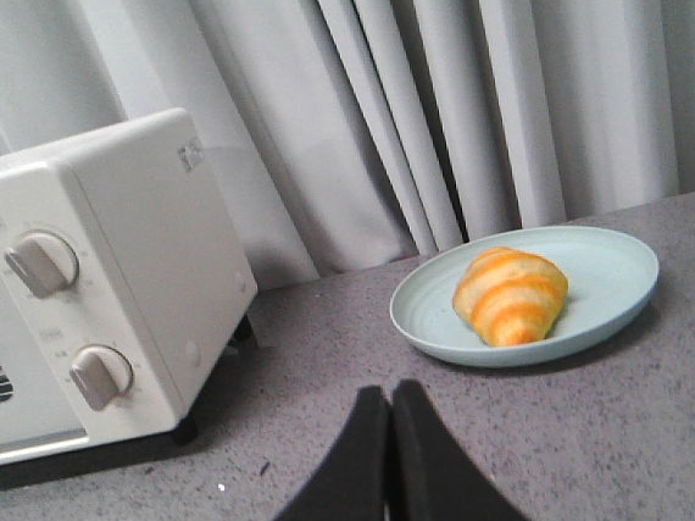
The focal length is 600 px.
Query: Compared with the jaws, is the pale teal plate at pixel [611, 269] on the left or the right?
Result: I'd say right.
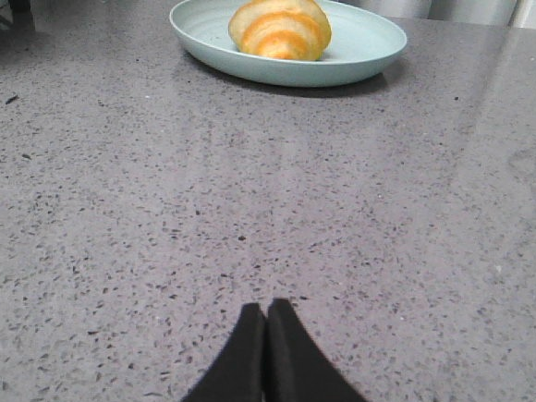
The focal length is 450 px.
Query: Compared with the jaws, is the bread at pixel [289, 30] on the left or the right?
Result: I'd say right.
